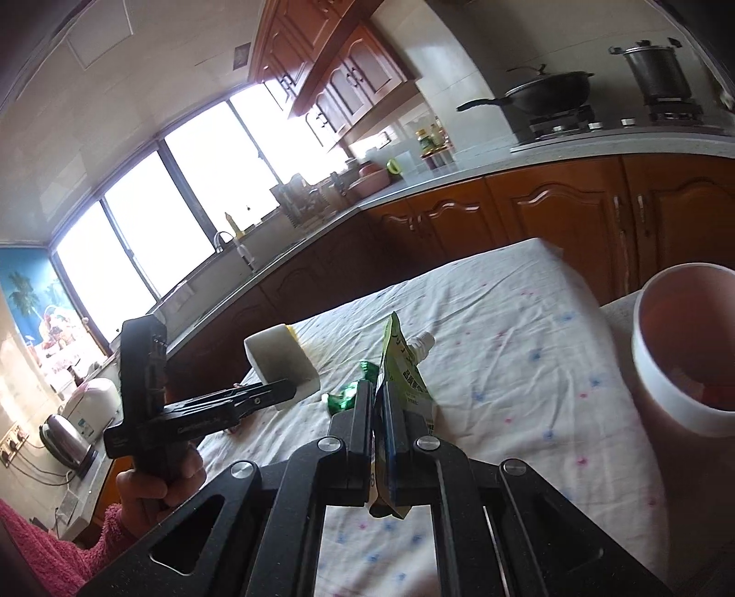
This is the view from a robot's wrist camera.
- Figure out whether the green juice pouch at (404, 368) or the white spotted cloth at (506, 331) is nearer the camera. Format: JSON
- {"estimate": "green juice pouch"}
- Checking: how far is the spot at (493, 386) from my camera right now in centimeters? Format: JSON
- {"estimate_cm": 25.2}
- At what distance from the camera does the spot at (615, 357) appear in centimeters? Format: JSON
- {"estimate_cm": 19.0}
- Which of these is closer to the viewer: the spot at (321, 119) or the spot at (539, 374)? Format: JSON
- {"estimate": "spot at (539, 374)"}
- I want the one farther from the camera, the spot at (304, 242) or the spot at (344, 185). Format: JSON
- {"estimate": "spot at (344, 185)"}
- In this picture, how far from the camera is the spot at (149, 439) in centimeters? Format: JSON
- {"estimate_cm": 12.7}
